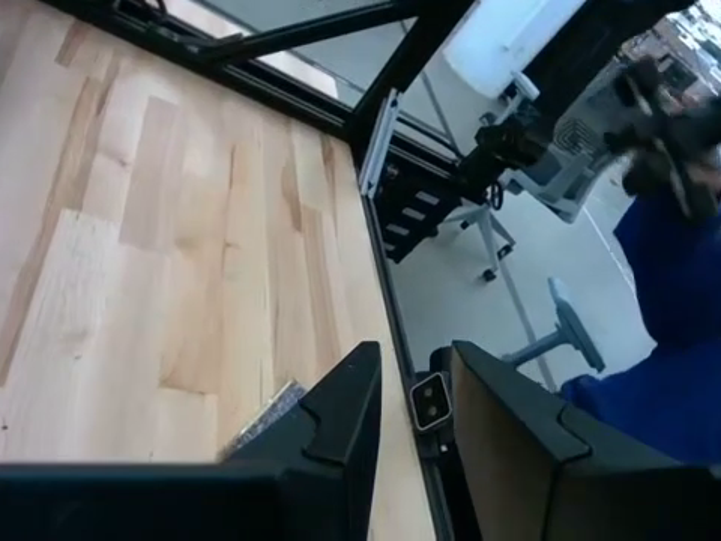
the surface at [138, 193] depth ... 0.441 meters
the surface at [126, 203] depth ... 0.427 meters
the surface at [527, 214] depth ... 3.387 meters
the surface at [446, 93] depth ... 3.666 meters
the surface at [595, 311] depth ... 3.061 meters
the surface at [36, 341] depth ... 0.318 meters
